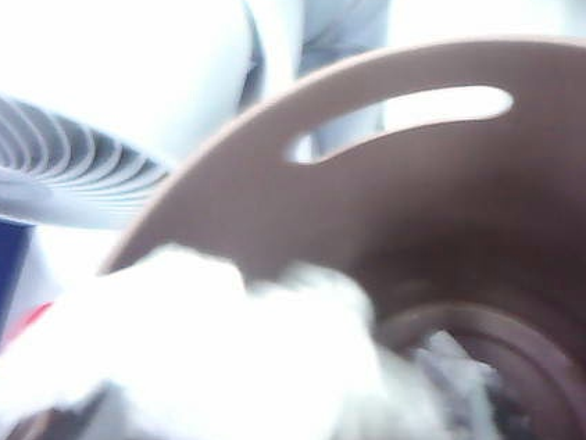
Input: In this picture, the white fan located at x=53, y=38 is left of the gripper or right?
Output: left
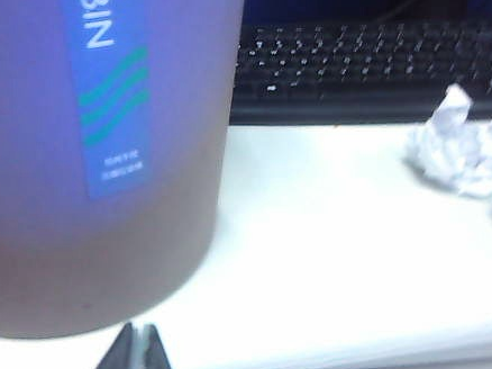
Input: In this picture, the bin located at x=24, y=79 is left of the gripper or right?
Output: left
